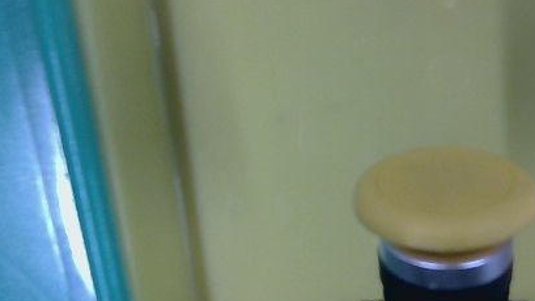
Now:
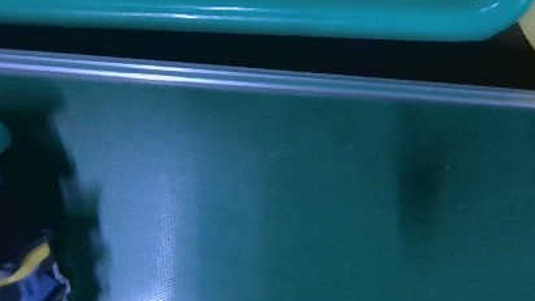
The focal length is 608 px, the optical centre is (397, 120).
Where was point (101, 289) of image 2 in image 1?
out of view
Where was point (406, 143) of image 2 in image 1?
out of view
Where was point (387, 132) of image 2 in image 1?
out of view
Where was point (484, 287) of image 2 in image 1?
out of view
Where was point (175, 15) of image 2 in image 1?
out of view
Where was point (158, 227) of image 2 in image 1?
out of view
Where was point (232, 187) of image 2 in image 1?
out of view
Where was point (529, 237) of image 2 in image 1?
out of view
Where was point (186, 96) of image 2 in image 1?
out of view
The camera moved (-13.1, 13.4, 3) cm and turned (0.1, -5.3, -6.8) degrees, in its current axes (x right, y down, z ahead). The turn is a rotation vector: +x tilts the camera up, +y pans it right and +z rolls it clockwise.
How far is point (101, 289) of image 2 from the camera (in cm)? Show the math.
In image 1: out of view, so can't triangulate
Depth: about 19.8 cm
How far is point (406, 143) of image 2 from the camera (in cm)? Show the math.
In image 1: out of view, so can't triangulate
Depth: about 18.0 cm
